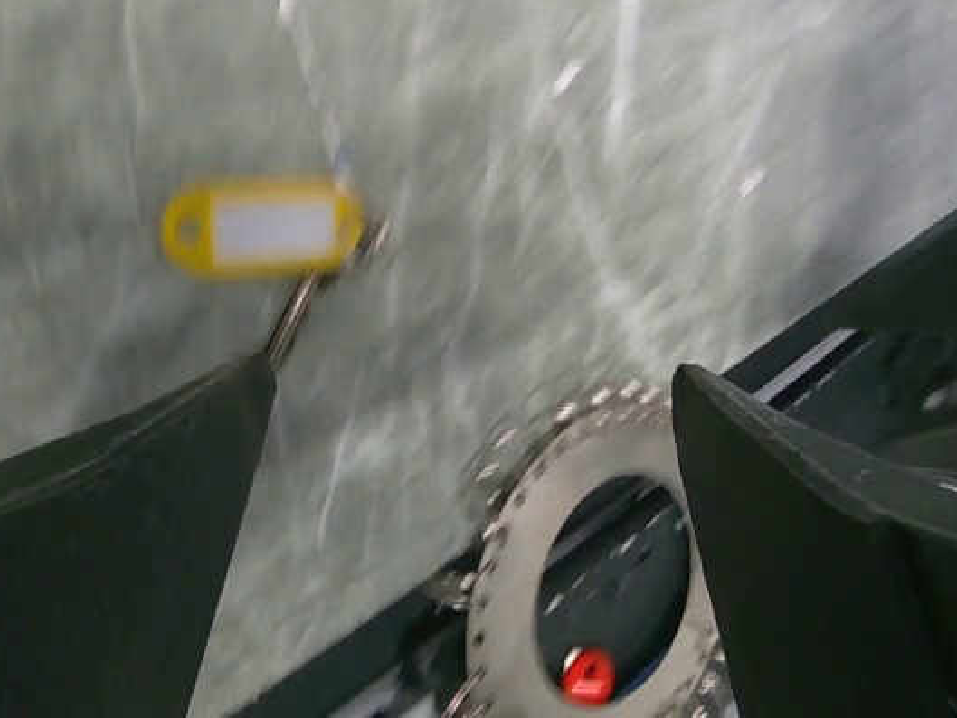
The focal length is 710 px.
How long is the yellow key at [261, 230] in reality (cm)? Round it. Tip to tip, the yellow key at [261, 230] measures about 5 centimeters.
